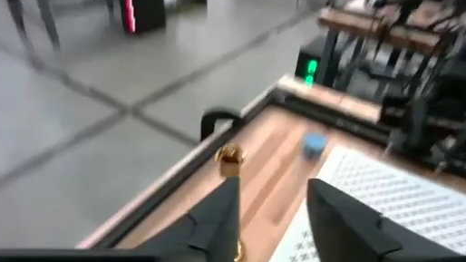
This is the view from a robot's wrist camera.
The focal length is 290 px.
What's the left-right separation from the fingertips to the brass holder at (228, 157)? Give it in mm. No need to be exact. Answer: Left: 36 mm.
How far should the end effector advance along its axis to be level with the brass holder at (228, 157)? Give it in mm. No need to be exact. Answer: 217 mm.
